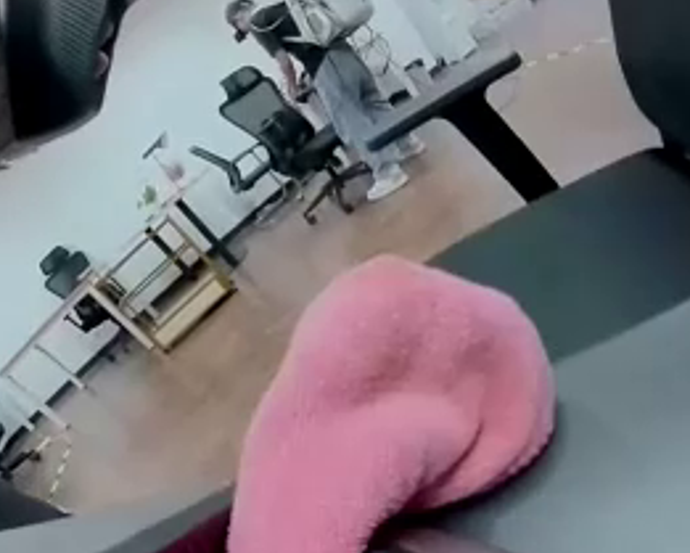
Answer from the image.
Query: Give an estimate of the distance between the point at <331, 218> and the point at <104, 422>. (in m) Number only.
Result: 2.076
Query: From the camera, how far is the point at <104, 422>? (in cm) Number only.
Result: 229.2
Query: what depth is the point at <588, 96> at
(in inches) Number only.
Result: 67.7
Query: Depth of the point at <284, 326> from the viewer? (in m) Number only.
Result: 1.814
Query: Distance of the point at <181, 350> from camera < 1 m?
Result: No
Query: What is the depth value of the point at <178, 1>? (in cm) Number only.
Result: 320.4
